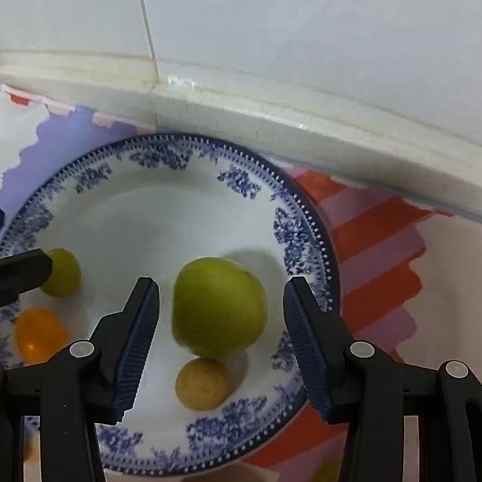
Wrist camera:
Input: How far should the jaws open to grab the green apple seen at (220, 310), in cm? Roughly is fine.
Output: Maybe 4 centimeters.
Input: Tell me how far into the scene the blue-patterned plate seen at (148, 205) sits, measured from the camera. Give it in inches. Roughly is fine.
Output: Looks like 8 inches.
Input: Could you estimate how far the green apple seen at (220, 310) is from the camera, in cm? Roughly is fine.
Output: 14 centimeters or so.
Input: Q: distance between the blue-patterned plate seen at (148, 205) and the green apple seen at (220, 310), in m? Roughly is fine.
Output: I'd say 0.10 meters.
